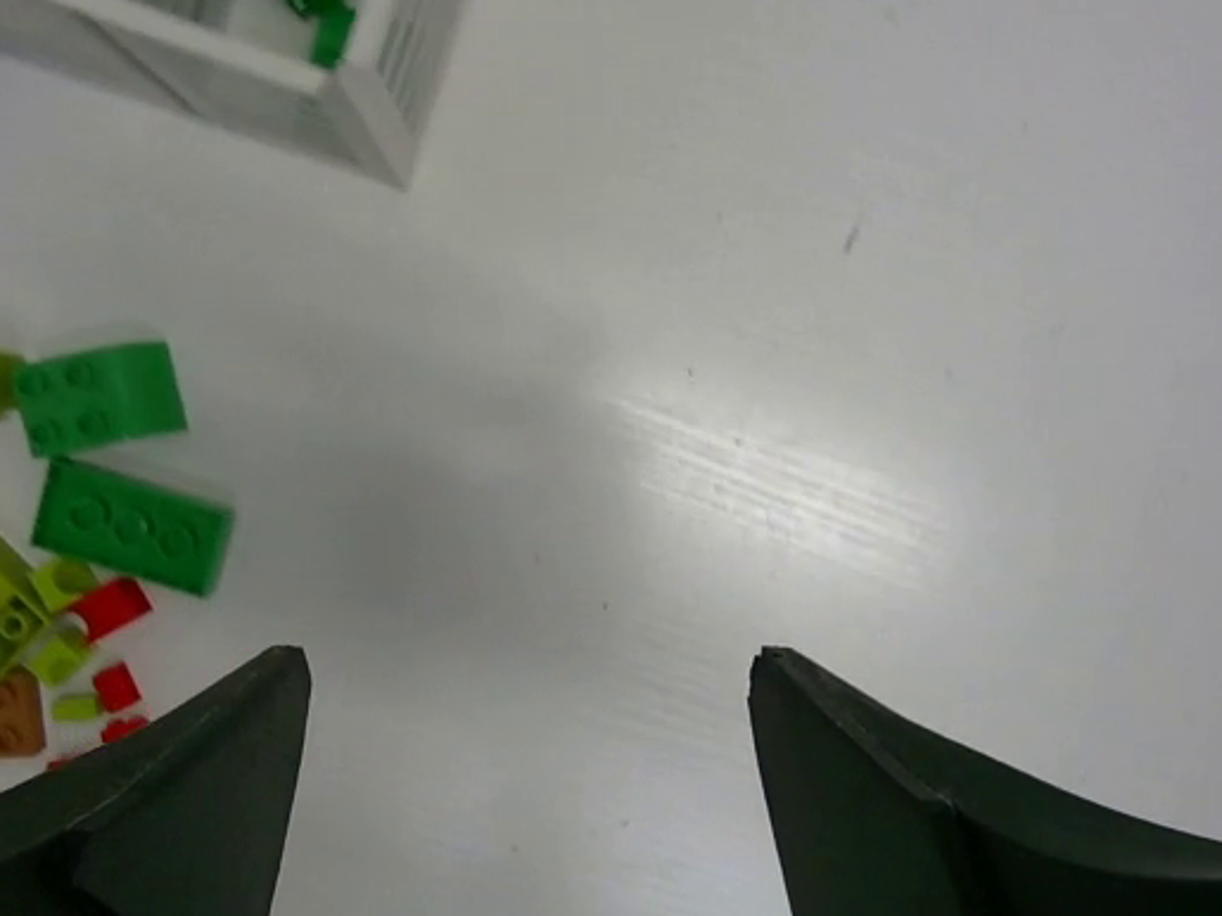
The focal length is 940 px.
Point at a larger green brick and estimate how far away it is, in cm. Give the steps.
Pixel: (138, 528)
Opposite edges: (42, 499), (224, 554)
Apparent size = sqrt((224 - 42)^2 + (554 - 499)^2) = 190 px
Actual size: about 6.6 cm
Distance = focal length * actual size / apparent size = 940 * 6.6 / 190 = 32.7 cm
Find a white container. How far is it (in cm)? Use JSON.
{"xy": [172, 27], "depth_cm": 21.0}
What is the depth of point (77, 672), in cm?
33.5
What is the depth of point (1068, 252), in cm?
31.7
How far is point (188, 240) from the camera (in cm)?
31.8
